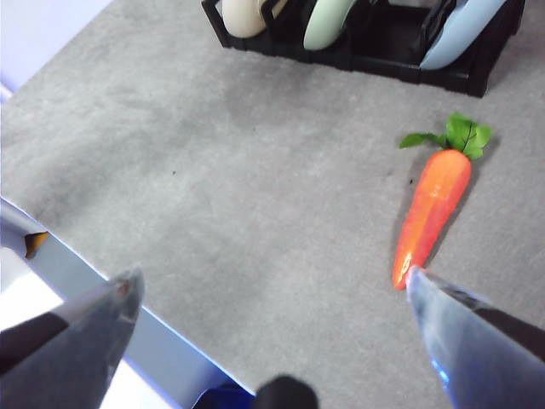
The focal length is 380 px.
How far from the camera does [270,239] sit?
16.52 inches

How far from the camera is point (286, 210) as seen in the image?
431 mm

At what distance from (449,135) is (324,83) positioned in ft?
0.64

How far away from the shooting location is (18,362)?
0.243 ft

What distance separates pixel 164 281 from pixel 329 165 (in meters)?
0.23

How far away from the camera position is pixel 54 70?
2.521 ft

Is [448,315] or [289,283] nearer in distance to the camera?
[448,315]

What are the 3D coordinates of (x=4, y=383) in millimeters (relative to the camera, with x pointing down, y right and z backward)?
(34, -51, -71)

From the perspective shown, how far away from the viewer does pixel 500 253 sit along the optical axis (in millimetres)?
341

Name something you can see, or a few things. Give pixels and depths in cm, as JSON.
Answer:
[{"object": "carrot", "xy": [433, 205], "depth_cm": 35.1}]

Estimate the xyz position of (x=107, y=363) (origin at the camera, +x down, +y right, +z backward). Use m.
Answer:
(0.044, -0.047, -0.107)

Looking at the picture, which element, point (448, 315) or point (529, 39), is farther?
point (529, 39)

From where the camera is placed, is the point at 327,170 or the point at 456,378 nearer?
the point at 456,378

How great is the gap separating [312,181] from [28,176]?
0.47 m

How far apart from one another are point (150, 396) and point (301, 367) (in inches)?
6.13

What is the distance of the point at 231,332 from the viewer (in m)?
0.38

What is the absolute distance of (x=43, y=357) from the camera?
0.266 ft

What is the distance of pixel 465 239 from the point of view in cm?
35.6
